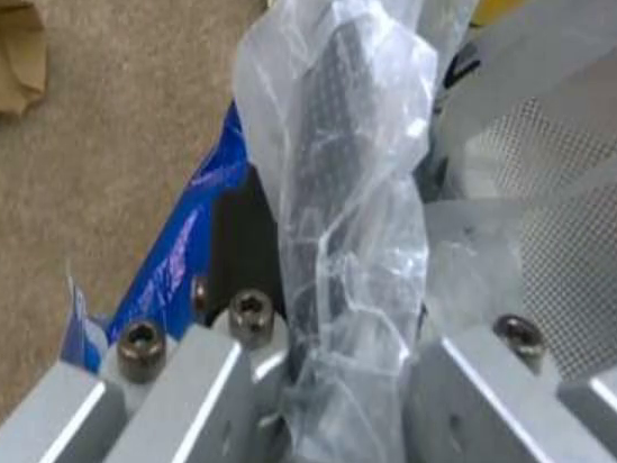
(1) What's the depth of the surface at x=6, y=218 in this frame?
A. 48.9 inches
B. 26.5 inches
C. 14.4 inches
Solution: C.
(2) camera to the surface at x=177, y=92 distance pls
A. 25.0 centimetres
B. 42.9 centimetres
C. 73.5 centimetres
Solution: B.
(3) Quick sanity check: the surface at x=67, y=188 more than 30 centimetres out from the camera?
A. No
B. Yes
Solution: B.
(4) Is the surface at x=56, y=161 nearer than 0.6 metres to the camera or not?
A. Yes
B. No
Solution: A.
